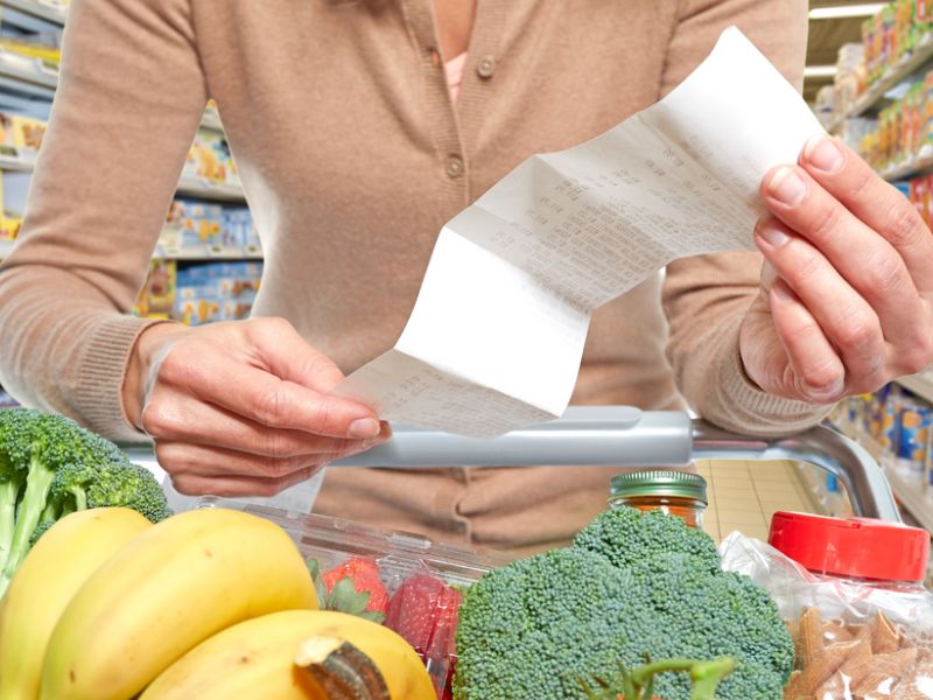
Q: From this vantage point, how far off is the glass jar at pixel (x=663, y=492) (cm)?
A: 67.8 cm.
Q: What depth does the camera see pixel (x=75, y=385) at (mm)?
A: 942 mm.
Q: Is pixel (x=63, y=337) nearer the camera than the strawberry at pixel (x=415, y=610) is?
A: No.
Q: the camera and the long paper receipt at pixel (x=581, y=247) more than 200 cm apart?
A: No.
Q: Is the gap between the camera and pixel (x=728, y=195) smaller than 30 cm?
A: No.
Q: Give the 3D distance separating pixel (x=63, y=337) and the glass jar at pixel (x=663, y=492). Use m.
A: 0.489 m.
